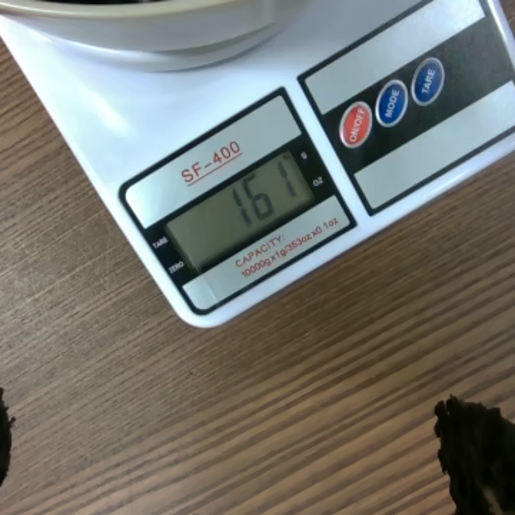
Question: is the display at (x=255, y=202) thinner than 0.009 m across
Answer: no

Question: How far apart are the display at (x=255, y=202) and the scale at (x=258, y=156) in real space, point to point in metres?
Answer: 0.016 m

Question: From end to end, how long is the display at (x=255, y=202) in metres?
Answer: 0.050 m

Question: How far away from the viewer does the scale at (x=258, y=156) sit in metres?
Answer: 0.161 m

